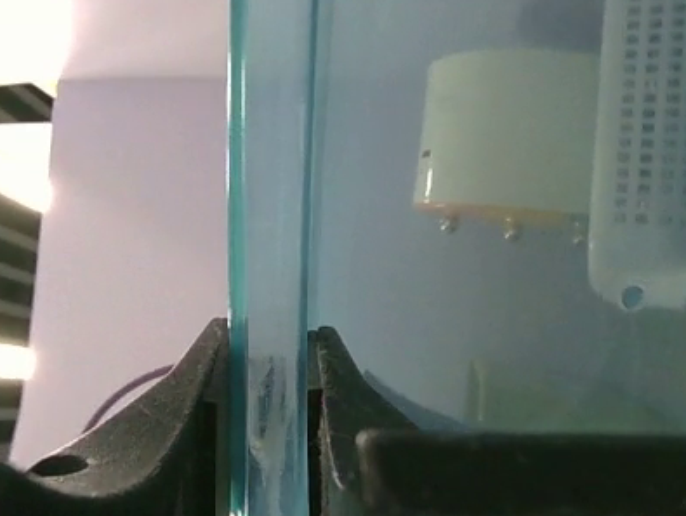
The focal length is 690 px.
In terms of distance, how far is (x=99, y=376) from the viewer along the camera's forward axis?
0.910 m

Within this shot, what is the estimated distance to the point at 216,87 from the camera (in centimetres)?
96.0

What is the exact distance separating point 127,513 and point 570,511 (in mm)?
21

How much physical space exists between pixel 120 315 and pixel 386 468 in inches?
37.22

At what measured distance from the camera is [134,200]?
3.098 ft

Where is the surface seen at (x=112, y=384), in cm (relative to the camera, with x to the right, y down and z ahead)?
(-31.3, 17.2, 91.0)

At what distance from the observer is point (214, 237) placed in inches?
37.58

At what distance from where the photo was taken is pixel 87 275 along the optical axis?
0.927 meters

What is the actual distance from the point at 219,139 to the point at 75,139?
8.00 inches

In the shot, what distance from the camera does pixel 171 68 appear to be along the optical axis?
0.922 metres

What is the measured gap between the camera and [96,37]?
823 mm

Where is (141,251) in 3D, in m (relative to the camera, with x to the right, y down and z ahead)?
(-0.281, -0.010, 0.939)

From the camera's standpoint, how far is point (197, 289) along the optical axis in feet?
3.096

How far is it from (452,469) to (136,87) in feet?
3.277

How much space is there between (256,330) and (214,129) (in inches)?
34.24

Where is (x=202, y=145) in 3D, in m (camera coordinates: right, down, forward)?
(-0.200, -0.160, 0.959)

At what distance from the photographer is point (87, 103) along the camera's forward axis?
3.106 feet
